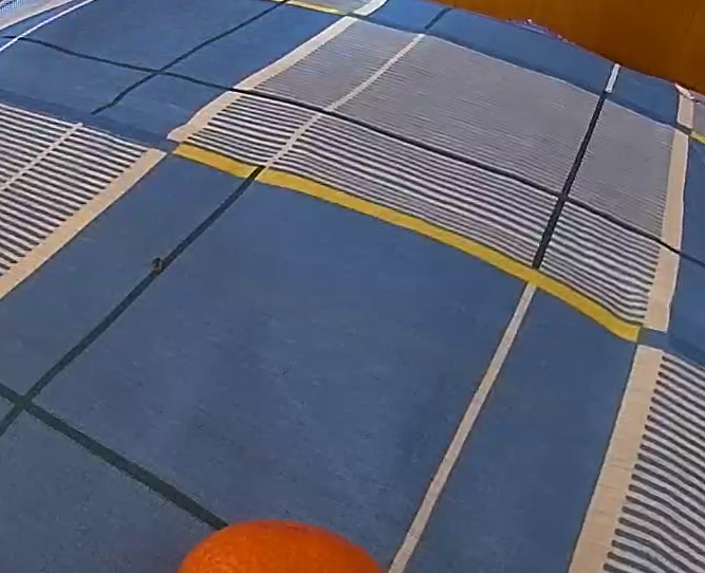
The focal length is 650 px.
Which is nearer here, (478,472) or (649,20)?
(478,472)

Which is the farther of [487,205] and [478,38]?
[478,38]

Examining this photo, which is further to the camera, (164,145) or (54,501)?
(164,145)

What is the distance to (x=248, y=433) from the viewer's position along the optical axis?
0.144m

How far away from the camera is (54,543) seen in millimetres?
118

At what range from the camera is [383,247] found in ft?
0.641

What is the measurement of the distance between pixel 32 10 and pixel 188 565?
14.20 inches

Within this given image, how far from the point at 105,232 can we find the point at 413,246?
9.4cm

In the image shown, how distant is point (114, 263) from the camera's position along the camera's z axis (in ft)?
0.598

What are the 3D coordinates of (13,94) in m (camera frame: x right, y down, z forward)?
(-0.144, -0.093, 0.253)

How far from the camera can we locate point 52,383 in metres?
0.149

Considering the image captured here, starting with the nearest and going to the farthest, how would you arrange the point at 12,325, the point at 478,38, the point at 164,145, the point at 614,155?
the point at 12,325, the point at 164,145, the point at 614,155, the point at 478,38

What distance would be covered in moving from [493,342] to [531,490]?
0.146 ft

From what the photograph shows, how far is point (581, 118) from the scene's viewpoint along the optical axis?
0.899ft

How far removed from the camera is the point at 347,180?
218mm

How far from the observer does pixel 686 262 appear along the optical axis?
8.30 inches

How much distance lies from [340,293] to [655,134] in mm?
190

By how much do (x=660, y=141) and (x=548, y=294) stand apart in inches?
5.46

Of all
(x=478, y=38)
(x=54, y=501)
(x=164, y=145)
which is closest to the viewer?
(x=54, y=501)

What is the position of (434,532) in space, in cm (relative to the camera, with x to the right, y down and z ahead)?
(1.8, 5.2, 13.1)

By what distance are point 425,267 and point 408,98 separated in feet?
0.348

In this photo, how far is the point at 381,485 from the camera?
0.138 m

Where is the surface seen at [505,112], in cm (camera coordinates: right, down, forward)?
(6.5, -7.6, 26.7)
